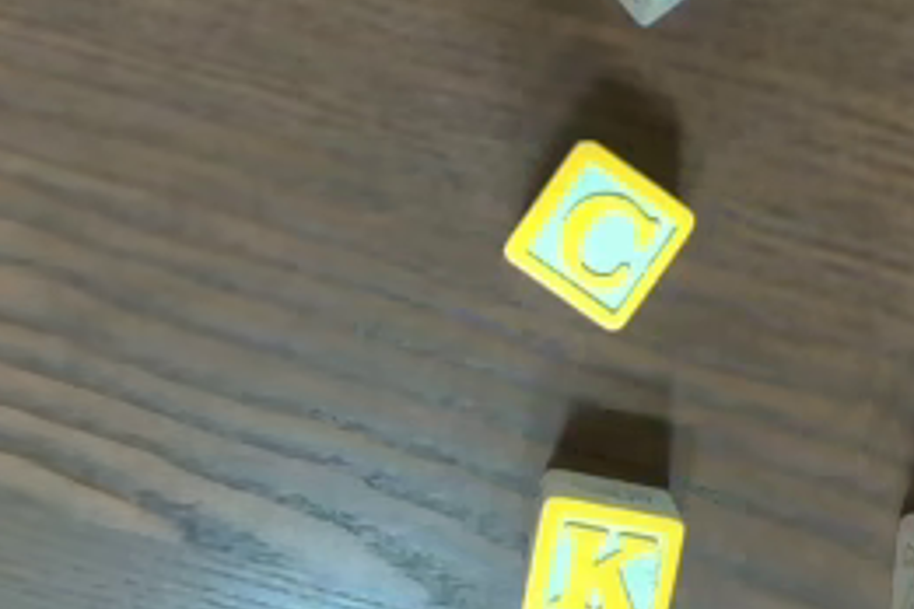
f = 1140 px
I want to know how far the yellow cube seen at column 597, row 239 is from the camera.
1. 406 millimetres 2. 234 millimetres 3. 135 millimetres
2
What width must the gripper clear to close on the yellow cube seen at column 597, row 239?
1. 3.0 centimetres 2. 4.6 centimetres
1
